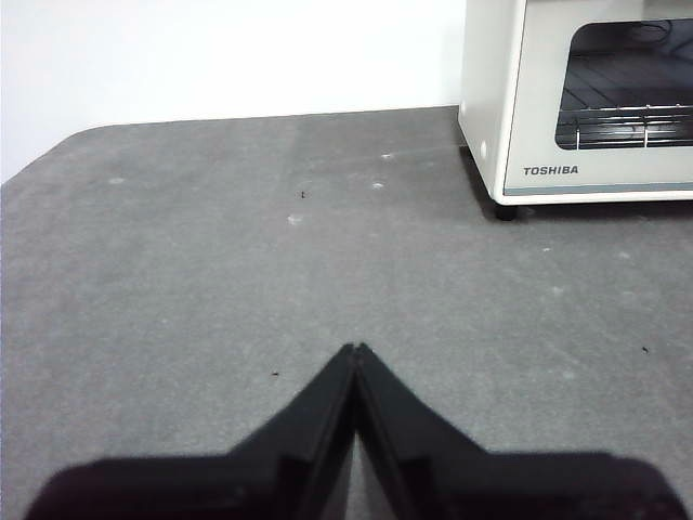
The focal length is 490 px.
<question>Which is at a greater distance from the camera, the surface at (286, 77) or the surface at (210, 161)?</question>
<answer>the surface at (286, 77)</answer>
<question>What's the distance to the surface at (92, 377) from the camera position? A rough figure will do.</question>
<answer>295 millimeters</answer>
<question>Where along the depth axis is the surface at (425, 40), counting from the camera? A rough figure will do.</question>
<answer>659 millimeters</answer>
